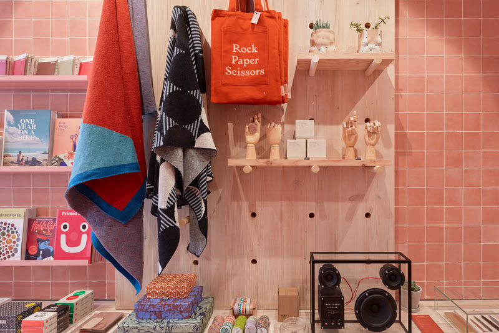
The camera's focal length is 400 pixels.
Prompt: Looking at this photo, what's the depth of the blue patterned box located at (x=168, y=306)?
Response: 1.67 meters

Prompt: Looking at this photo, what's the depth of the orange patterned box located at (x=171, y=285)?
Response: 1.71 meters

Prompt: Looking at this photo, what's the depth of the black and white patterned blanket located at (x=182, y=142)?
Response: 1.61 meters

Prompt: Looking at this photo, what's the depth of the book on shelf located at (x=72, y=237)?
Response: 1.99 meters

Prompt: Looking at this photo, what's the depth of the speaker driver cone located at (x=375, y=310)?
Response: 1.66 meters

